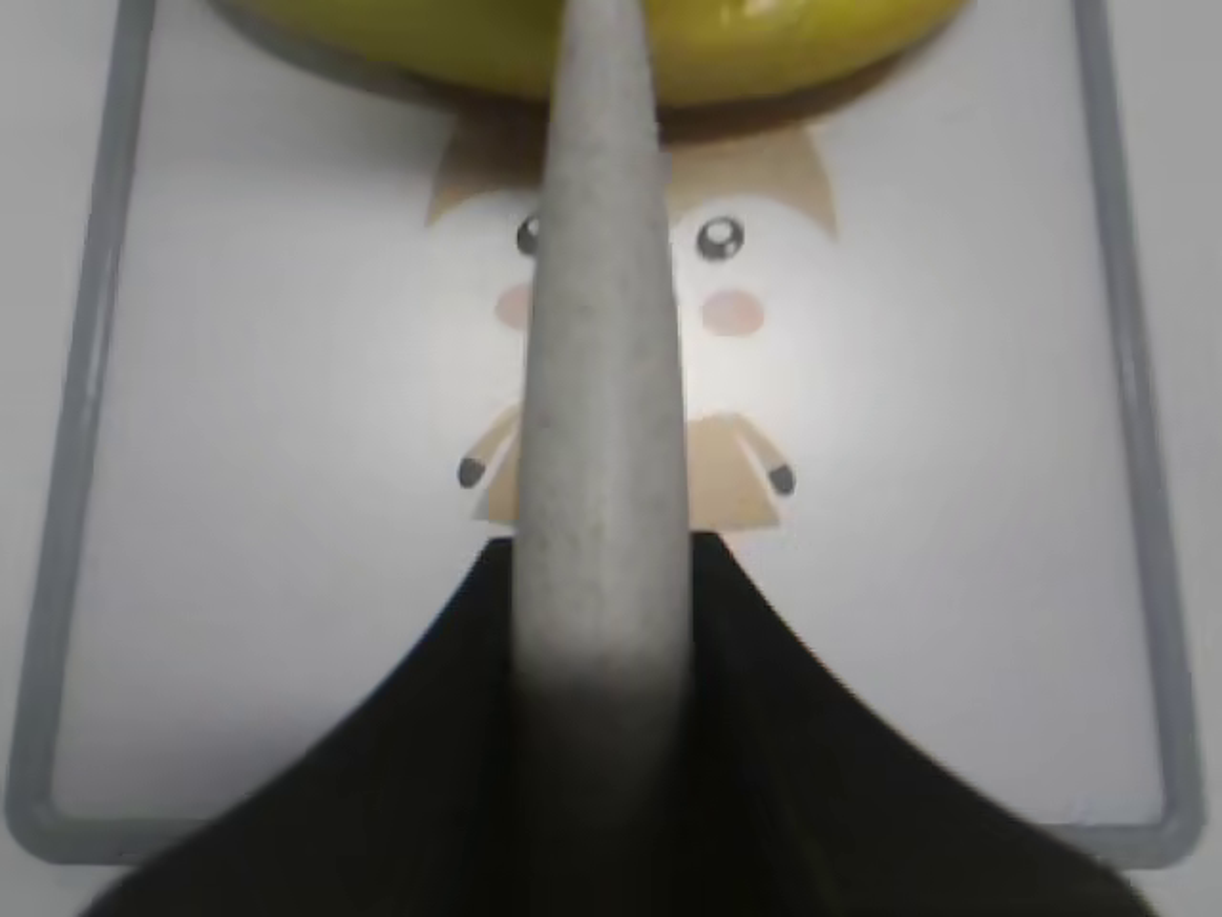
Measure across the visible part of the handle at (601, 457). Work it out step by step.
Physical size ≈ 1.7 cm
Opposite edges: (520, 457), (684, 457)
Size in pixels = 684 - 520 = 164 px
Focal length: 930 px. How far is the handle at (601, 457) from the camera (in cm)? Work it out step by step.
Distance from the camera = focal length × physical size / size in pixels = 930 × 1.7 / 164 = 9.6 cm
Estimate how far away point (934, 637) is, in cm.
18.5
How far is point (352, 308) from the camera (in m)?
0.200
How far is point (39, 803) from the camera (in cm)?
18.1
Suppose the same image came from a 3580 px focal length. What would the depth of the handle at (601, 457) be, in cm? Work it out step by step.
Distance from the camera = focal length × physical size / size in pixels = 3580 × 1.7 / 164 = 37.1 cm
